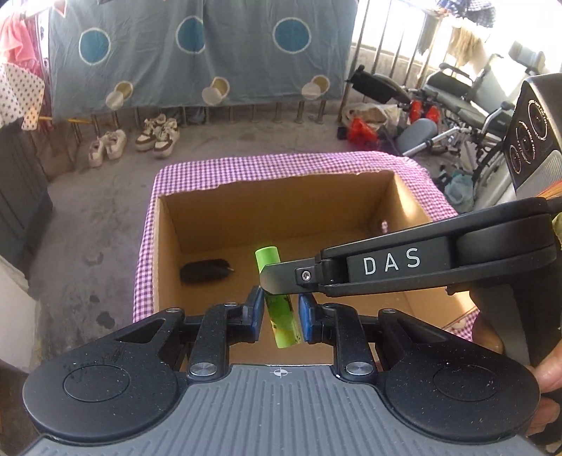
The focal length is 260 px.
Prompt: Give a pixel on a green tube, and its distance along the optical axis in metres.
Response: (281, 316), 0.138 m

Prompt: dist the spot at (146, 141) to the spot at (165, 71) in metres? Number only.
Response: 0.389

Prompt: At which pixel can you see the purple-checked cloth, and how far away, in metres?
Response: (246, 168), 0.473 m

